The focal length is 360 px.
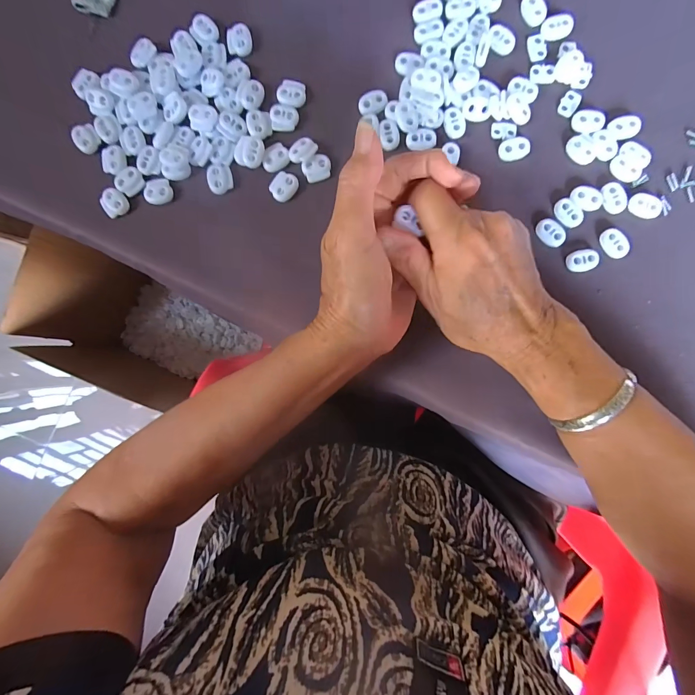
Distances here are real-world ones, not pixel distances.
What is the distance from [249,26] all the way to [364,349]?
27.8 centimetres

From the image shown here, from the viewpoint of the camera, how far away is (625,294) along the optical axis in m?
0.27

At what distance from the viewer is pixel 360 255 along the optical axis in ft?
0.62

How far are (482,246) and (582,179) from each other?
0.471 ft

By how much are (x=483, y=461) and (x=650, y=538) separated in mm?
142

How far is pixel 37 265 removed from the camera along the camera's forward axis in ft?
1.80

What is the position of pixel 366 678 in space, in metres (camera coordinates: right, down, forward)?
(0.009, 0.150, 0.161)

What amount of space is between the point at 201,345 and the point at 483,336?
0.64 m

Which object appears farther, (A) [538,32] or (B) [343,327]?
(A) [538,32]

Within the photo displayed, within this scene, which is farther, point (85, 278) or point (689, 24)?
point (85, 278)

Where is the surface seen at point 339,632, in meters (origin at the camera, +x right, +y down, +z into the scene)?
(-0.004, 0.141, 0.176)

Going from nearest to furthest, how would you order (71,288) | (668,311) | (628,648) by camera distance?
(668,311)
(628,648)
(71,288)

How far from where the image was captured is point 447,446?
358 millimetres

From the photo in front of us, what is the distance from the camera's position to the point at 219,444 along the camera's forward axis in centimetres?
22.8

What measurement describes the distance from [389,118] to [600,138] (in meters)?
0.16

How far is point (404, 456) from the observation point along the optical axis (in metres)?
0.31

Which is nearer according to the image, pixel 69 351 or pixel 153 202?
pixel 153 202

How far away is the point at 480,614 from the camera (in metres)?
0.22

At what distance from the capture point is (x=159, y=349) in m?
0.73

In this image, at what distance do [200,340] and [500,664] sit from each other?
0.68m

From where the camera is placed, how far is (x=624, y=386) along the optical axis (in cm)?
21.6

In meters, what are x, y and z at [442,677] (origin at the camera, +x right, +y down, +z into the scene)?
(0.046, 0.161, 0.173)

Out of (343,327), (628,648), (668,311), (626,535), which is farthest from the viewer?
(628,648)
